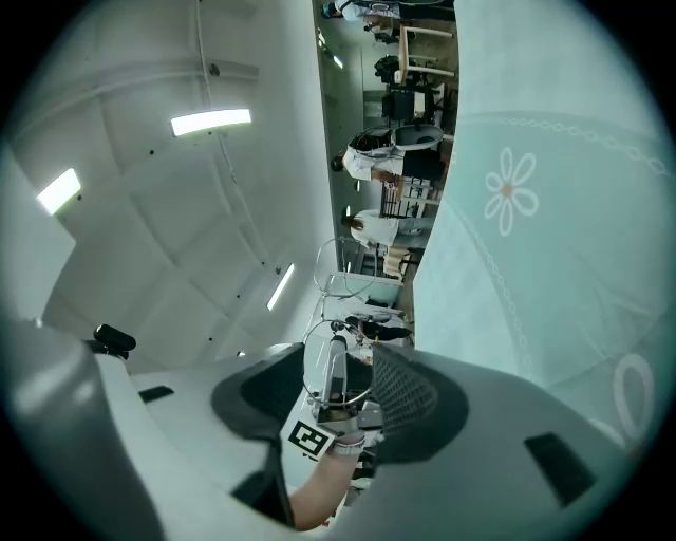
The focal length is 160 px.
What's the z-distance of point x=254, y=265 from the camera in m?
3.51
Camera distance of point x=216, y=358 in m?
2.42
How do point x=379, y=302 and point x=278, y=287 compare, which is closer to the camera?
point x=278, y=287
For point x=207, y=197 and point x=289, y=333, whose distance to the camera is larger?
point x=289, y=333
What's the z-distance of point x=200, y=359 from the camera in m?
2.13
